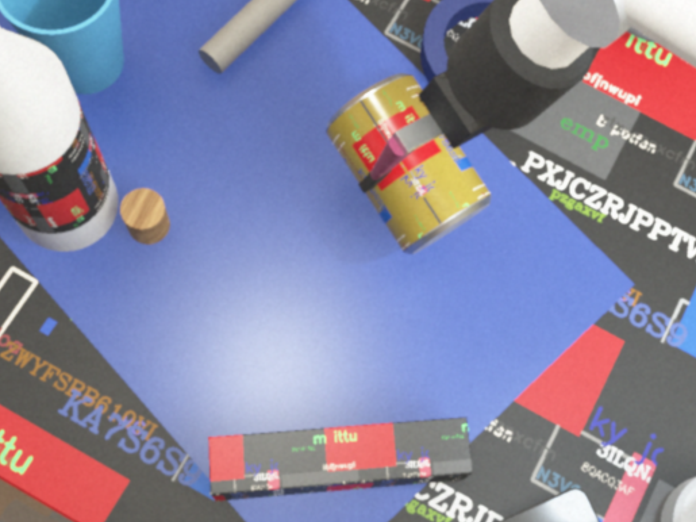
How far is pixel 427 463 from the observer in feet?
2.34

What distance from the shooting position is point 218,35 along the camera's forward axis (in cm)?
83.2

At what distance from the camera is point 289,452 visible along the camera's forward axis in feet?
2.33

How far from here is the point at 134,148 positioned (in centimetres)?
82.5

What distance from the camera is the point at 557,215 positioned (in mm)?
824

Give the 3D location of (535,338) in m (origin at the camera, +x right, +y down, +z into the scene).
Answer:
(0.142, 0.059, 0.792)

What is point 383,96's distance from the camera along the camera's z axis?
2.335 ft

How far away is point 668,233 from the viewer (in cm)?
82.5

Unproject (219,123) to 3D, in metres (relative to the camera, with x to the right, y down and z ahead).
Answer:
(-0.101, -0.108, 0.835)

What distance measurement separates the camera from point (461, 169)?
716 millimetres

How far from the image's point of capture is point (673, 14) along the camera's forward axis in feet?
1.50

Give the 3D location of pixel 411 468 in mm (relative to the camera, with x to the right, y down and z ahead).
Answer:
(43, 140, 711)
